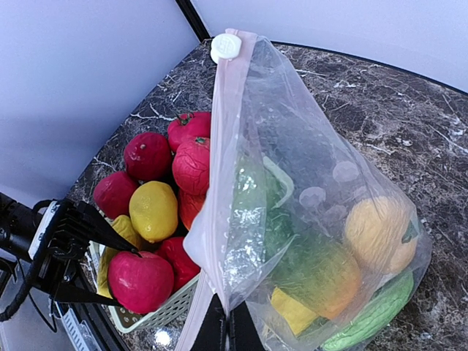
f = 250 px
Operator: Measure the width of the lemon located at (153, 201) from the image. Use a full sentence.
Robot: Edge to edge, the lemon located at (153, 201) spans 6.1 centimetres.
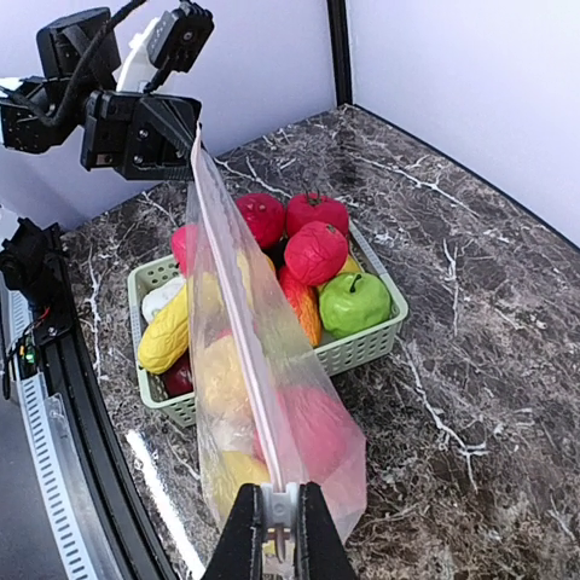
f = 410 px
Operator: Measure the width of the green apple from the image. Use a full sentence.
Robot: Edge to edge, the green apple spans 7.4 centimetres.
